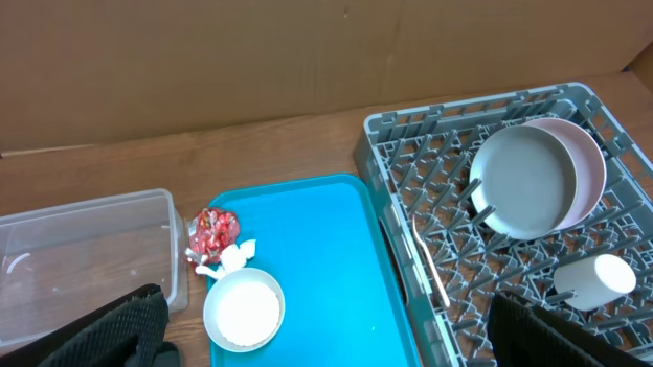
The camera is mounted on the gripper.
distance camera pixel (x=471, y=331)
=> 21.1 inches
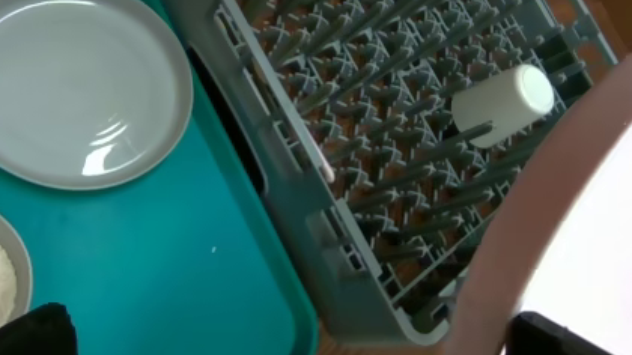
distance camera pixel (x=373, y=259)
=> 15.0 inches
